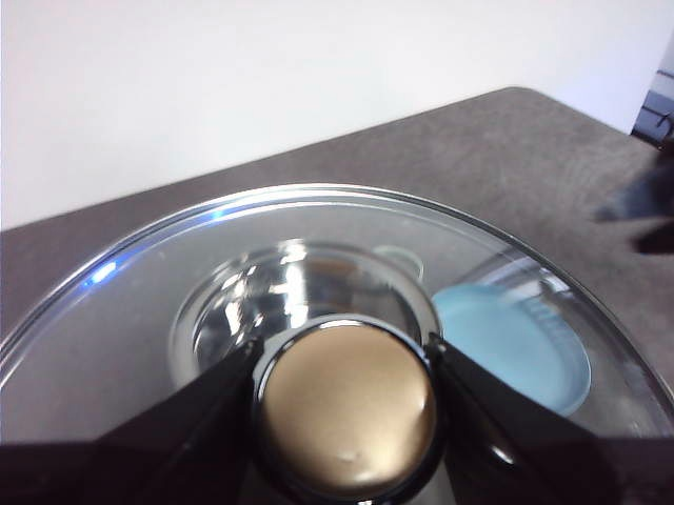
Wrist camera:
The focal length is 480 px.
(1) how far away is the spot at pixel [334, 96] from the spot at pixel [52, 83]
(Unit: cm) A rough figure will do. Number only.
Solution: 45
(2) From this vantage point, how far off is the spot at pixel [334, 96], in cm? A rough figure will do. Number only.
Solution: 89
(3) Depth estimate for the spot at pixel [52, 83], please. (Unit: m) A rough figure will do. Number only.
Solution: 0.64
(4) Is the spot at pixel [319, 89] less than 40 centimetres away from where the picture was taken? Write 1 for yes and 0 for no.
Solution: 0
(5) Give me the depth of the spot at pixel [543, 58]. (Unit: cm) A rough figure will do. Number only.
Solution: 113
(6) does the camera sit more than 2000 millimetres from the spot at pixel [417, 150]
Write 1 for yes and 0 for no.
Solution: 0
